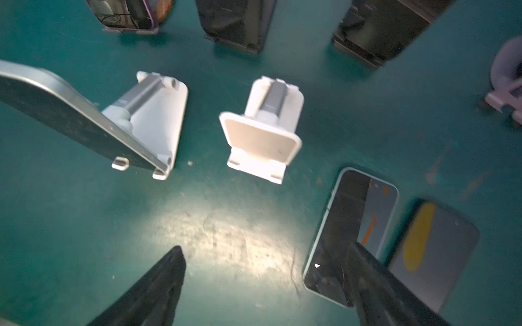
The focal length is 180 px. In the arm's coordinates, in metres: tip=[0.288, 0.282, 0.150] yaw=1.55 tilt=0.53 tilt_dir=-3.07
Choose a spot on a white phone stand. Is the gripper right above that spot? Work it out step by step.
White phone stand: pixel (158, 121)
Spot straight below the gripper: (266, 208)
Gap right in the image: about -0.138 m
Gap up in the image: about 0.101 m
Image right, in the arm's axes = (cos(yaw), sin(yaw)) = (cos(1.55), sin(1.55)) = (0.021, 1.000)
Image up, in the arm's axes = (-sin(yaw), cos(yaw)) = (-1.000, 0.021)
Move = gap right * image right + gap up * image up = -0.138 * (0.021, 1.000) + 0.101 * (-1.000, 0.021) = (-0.104, -0.136) m
New position = tip + move = (0.288, 0.282) + (-0.104, -0.136) = (0.184, 0.146) m
Length of the move = sqrt((-0.104)^2 + (-0.136)^2) = 0.171 m
Lined up (within 0.02 m)? 0.171 >= 0.02, so no
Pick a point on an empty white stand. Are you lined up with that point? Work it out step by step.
Empty white stand: pixel (263, 133)
Spot straight below the gripper: (266, 208)
Gap right in the image: about 0.000 m
Gap up in the image: about 0.072 m
Image right, in the arm's axes = (cos(yaw), sin(yaw)) = (cos(1.55), sin(1.55)) = (0.021, 1.000)
Image up, in the arm's axes = (-sin(yaw), cos(yaw)) = (-1.000, 0.021)
Move = gap right * image right + gap up * image up = 0.000 * (0.021, 1.000) + 0.072 * (-1.000, 0.021) = (-0.072, 0.002) m
New position = tip + move = (0.288, 0.282) + (-0.072, 0.002) = (0.216, 0.284) m
Length of the move = sqrt((-0.072)^2 + 0.002^2) = 0.072 m
Lined up (within 0.02 m)? 0.072 >= 0.02, so no
